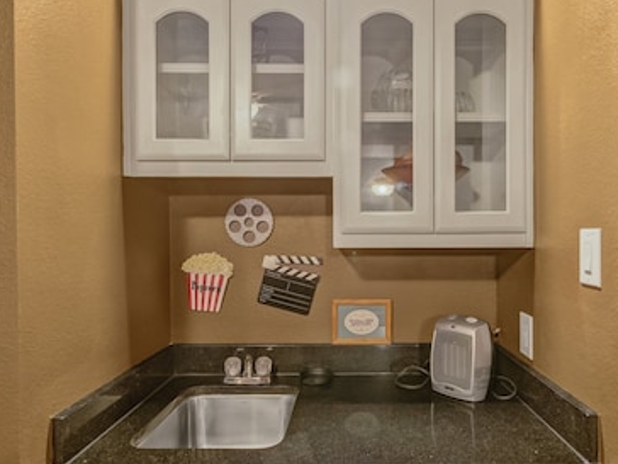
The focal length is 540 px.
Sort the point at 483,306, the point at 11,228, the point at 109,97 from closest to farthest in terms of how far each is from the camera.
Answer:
1. the point at 11,228
2. the point at 109,97
3. the point at 483,306

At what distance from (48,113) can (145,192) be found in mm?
572

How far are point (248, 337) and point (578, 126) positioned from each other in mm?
1320

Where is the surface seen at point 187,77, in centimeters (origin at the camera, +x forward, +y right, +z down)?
(166, -37, -47)

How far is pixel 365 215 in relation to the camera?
1.63m

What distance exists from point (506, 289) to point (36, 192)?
4.82 feet

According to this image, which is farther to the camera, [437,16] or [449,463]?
[437,16]

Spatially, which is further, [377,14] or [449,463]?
[377,14]

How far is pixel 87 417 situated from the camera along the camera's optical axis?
1.36 m

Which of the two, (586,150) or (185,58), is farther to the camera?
(185,58)

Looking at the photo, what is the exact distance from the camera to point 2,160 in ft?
3.70

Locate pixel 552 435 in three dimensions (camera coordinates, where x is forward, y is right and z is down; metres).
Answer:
(1.35, 0.63, 0.53)

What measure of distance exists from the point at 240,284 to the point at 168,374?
1.35ft

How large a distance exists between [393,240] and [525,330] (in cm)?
50

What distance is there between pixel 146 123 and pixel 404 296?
1.08 metres

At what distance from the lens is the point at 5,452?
3.73 ft

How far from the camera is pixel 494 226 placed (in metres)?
1.59

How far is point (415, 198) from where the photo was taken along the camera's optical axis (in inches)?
63.5

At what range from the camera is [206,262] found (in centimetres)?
198

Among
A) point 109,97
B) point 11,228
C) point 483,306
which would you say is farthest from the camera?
point 483,306

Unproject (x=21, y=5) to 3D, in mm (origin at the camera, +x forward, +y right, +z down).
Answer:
(1157, -603, -474)

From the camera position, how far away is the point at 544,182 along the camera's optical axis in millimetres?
1510

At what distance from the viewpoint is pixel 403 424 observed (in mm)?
1478
